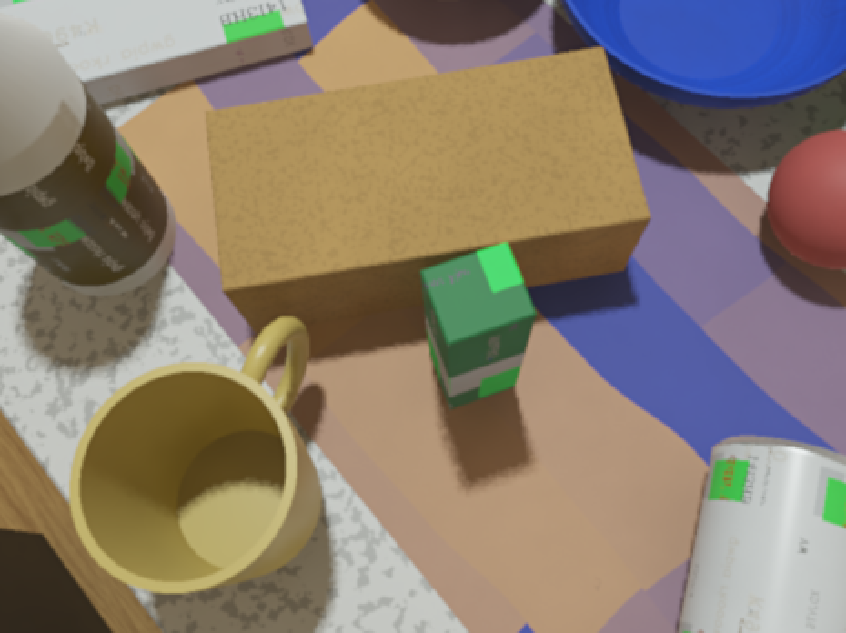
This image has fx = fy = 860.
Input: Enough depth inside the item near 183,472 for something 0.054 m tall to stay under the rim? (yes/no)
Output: Yes
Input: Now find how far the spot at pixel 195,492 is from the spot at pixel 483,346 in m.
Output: 0.170 m
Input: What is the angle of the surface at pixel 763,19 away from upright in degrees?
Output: 90°
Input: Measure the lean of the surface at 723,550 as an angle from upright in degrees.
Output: 34°
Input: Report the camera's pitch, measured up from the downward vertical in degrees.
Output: 17°
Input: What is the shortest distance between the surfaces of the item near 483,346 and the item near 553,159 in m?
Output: 0.020 m
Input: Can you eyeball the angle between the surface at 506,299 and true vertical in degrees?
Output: 90°
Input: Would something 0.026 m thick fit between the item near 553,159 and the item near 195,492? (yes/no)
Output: No
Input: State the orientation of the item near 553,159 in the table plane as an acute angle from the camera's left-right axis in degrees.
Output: 10°
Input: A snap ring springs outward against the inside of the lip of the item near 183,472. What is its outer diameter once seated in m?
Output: 0.075 m
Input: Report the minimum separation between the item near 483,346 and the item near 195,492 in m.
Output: 0.052 m
